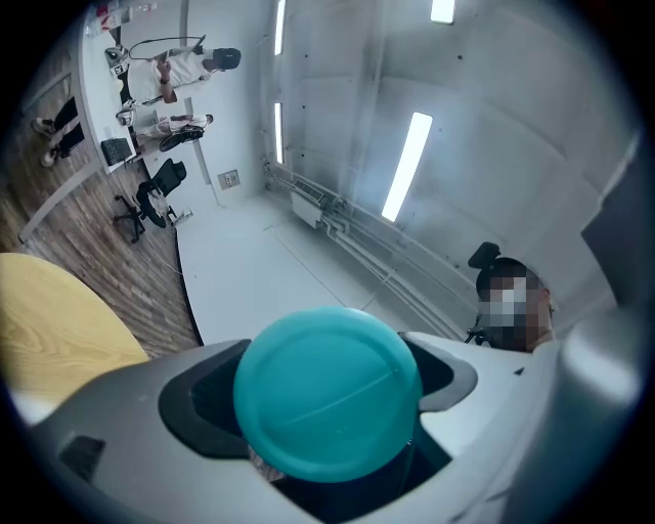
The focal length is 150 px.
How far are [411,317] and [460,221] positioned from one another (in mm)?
1885

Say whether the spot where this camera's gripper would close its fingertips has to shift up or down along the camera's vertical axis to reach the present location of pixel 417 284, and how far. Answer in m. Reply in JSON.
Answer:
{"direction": "down", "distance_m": 0.452}

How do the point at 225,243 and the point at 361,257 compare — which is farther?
the point at 225,243

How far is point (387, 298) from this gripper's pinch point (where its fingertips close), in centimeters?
300.0

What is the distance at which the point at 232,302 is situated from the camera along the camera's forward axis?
244.5cm

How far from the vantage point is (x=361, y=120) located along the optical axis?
2031 mm

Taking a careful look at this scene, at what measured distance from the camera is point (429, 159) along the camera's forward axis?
1880mm

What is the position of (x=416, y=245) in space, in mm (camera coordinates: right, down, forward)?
(1714, -282, 2769)

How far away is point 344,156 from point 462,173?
6.494 feet

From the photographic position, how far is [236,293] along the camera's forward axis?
2.567m

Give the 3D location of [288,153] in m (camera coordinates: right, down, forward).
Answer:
(-1.019, -2.730, 3.431)

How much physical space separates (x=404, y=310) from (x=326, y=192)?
2922mm

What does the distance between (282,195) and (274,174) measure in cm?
72.0

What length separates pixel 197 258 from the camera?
292.4 cm

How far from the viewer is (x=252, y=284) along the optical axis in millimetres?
2724

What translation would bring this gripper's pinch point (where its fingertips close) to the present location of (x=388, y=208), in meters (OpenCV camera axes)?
(0.778, -0.723, 1.773)

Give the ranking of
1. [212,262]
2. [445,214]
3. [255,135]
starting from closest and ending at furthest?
[445,214] → [212,262] → [255,135]

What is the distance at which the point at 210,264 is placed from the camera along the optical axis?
2.873 m

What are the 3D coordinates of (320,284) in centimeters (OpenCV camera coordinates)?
(-13.5, 46.1, 288.2)

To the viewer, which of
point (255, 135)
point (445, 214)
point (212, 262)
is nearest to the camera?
point (445, 214)

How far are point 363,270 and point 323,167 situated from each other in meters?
2.503

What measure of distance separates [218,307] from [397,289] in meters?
3.103

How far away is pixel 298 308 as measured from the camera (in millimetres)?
2533

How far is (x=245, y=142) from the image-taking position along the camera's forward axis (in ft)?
11.348

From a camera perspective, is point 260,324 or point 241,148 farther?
point 241,148

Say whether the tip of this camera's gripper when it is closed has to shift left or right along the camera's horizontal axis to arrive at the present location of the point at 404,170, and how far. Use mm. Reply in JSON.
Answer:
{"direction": "right", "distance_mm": 846}

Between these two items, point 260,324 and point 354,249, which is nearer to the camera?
point 260,324
